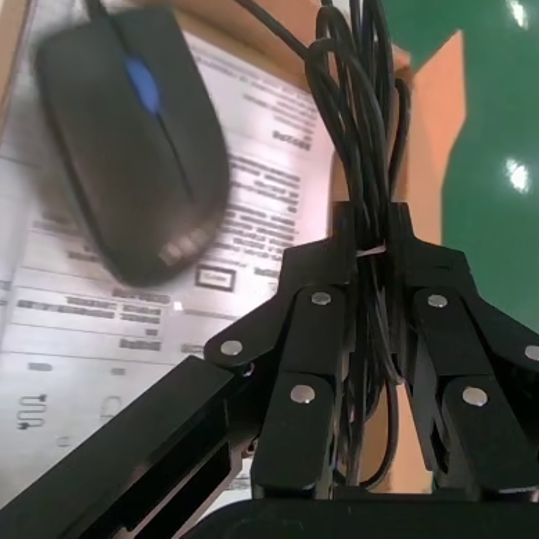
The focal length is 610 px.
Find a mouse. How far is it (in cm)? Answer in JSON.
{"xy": [133, 139], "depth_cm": 23.9}
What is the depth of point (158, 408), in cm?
8.7
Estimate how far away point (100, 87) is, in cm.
23.4
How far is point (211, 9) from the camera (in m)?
0.27
